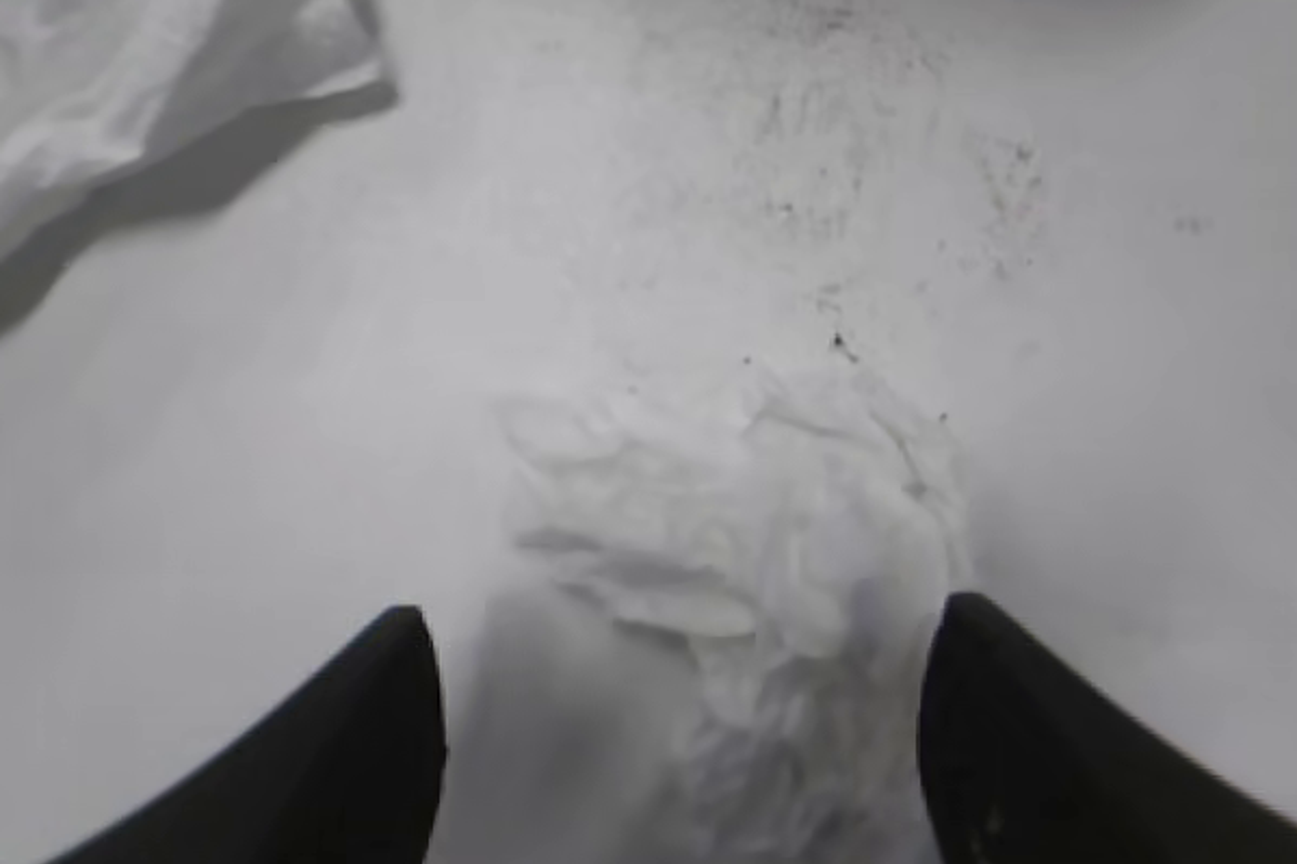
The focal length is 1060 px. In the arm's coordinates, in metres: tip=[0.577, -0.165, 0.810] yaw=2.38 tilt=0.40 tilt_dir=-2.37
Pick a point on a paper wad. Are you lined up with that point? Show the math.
Paper wad: pixel (748, 561)
Going straight down, the gripper lands at: (681, 652)
Error right in the picture ~ 0.009 m
Error up in the picture ~ 0.014 m
Picture right, in the arm's axes = (cos(yaw), sin(yaw)) = (cos(2.38), sin(2.38)) = (-0.724, 0.690)
Picture up, in the arm's axes = (-sin(yaw), cos(yaw)) = (-0.690, -0.724)
Move = error right * picture right + error up * picture up = 0.009 * (-0.724, 0.690) + 0.014 * (-0.690, -0.724) = (-0.016, -0.004) m
Goal = tip + move = (0.577, -0.165) + (-0.016, -0.004) = (0.561, -0.169) m
Length of the move = sqrt((-0.016)**2 + (-0.004)**2) = 0.016 m
Lined up (within 0.02 m)? 0.016 < 0.02, so yes
